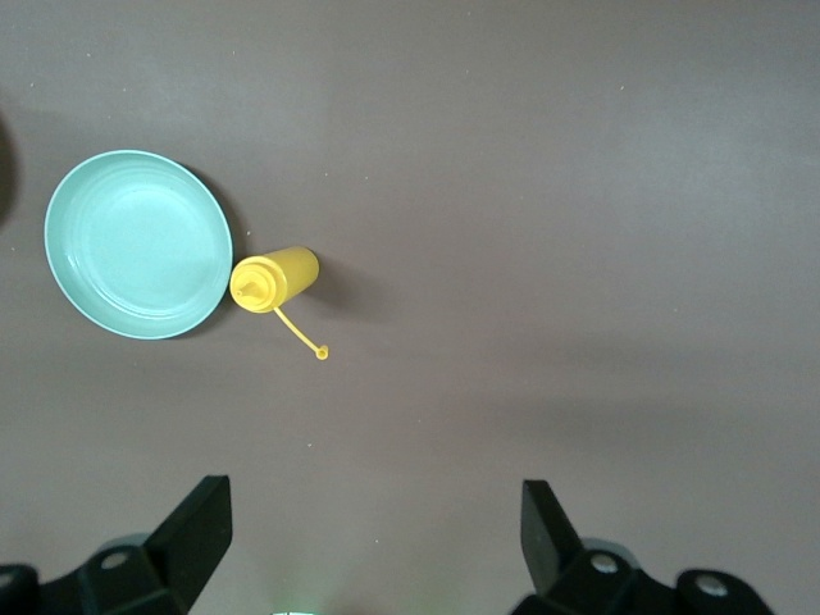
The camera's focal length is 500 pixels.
Prompt: At which pixel can you see the yellow squeeze bottle, and how far away, in cm? It may not be in the frame, in which case answer unknown.
Response: (276, 279), 40.1 centimetres

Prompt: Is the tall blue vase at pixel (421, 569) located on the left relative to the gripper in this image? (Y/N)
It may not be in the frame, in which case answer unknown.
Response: unknown

